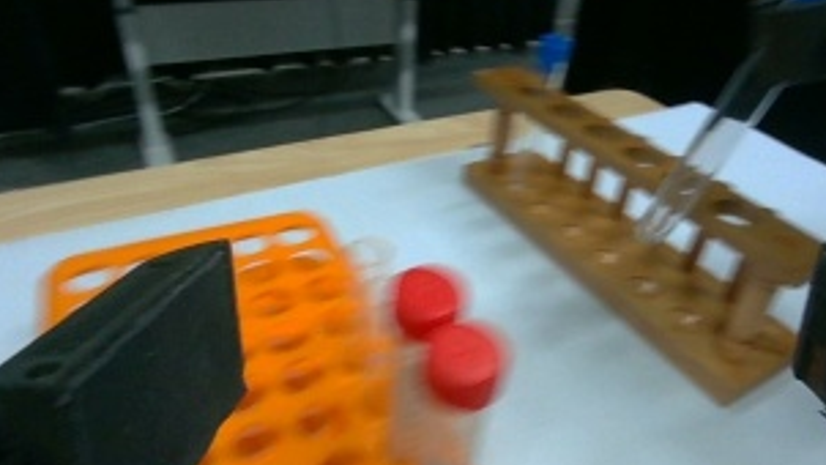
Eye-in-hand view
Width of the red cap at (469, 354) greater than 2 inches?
No
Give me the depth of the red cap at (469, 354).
6 inches
